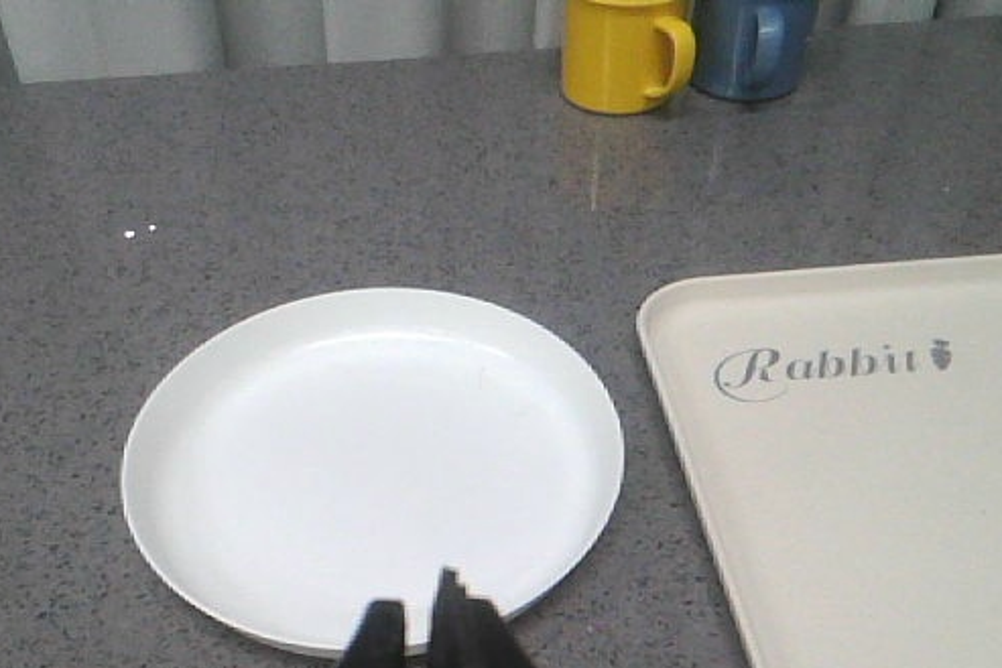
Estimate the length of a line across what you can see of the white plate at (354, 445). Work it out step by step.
Real size ≈ 17.9 cm
Opposite edges: (125, 494), (622, 445)
Size in the image = √((622 − 125)² + (494 − 445)²) = 499 px
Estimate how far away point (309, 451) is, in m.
0.393
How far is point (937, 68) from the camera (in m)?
0.609
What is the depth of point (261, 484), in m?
0.382
